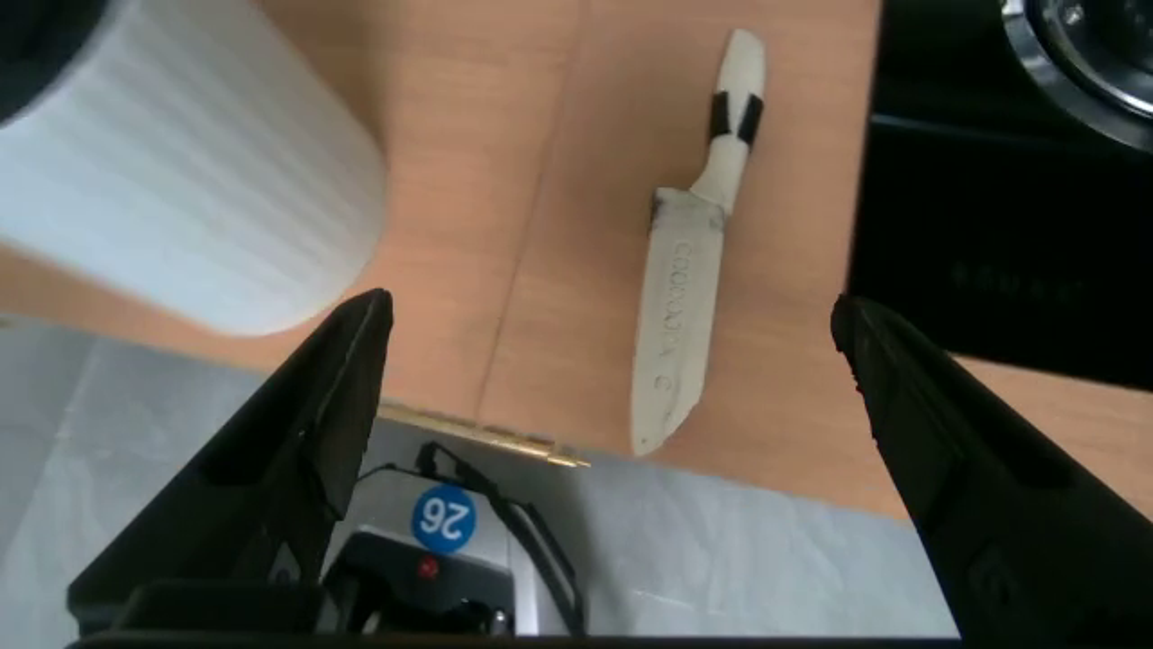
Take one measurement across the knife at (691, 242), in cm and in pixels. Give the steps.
Physical size ≈ 4.2 cm
Endpoints: (651, 234), (722, 249)
Apparent size = √((722 − 651)² + (249 − 234)²) = 73 px
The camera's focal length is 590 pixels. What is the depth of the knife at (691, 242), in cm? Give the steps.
Distance = focal length × physical size ÷ apparent size = 590 × 4.2 ÷ 73 = 33.9 cm
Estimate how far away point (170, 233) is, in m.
0.25
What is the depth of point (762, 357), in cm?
32.5
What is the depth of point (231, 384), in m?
1.20
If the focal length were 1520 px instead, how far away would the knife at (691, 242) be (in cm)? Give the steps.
Distance = focal length × physical size ÷ apparent size = 1520 × 4.2 ÷ 73 = 87.5 cm
